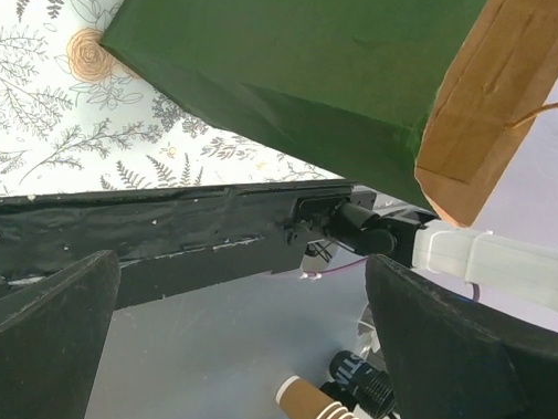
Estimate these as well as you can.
The image puts the spot at pixel x=522, y=157 at a depth of 76 cm.
Measured from the camera, the spot at pixel x=358, y=123 is 18 cm away.
The spot at pixel x=128, y=29 lies at roughly 30 cm from the camera.
From the viewpoint of this photo, the spot at pixel x=382, y=86 is 17 cm away.
Of the spot at pixel x=414, y=133 and the spot at pixel x=237, y=77, the one with the larger depth is the spot at pixel x=237, y=77.
The distance between the lens and the spot at pixel x=67, y=303 is 10 cm.
The straight-line distance between the spot at pixel x=414, y=133 and the spot at pixel x=237, y=77 is 10 cm.
The estimated distance from the spot at pixel x=358, y=123 to the spot at pixel x=67, y=303 is 13 cm.
